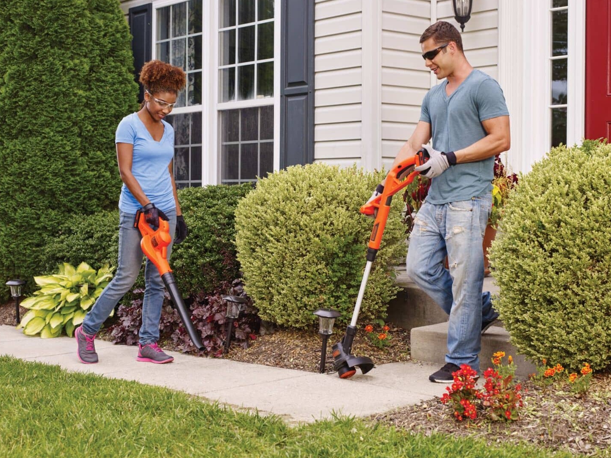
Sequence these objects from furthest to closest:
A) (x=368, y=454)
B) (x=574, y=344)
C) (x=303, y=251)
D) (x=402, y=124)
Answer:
(x=402, y=124) → (x=303, y=251) → (x=574, y=344) → (x=368, y=454)

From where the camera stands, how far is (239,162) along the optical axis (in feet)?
25.8

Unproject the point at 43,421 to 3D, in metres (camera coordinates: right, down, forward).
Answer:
(-1.17, 0.86, 3.45)

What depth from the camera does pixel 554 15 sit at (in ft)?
20.1

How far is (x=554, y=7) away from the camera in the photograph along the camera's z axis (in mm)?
6109

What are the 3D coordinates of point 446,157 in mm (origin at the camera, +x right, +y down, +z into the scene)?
(754, -381, 4116)

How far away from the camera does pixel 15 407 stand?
3675 mm

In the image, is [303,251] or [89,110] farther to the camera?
[89,110]

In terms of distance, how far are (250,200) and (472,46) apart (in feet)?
7.78

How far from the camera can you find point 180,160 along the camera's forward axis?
27.7 feet

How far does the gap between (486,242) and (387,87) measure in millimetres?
1663

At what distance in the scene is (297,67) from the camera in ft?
23.0

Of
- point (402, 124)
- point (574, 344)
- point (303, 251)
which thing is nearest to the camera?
point (574, 344)

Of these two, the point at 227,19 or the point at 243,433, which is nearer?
the point at 243,433

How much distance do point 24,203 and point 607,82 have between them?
5378 mm

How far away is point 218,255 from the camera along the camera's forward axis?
241 inches

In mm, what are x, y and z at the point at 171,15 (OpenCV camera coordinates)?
(-1474, -2357, 8487)

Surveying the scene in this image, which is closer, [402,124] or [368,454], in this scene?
[368,454]

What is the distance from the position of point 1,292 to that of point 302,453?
19.1 ft

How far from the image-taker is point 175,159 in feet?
28.0

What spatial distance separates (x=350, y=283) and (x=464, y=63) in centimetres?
174

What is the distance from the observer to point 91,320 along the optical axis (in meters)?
5.07

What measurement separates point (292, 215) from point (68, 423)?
2.35m
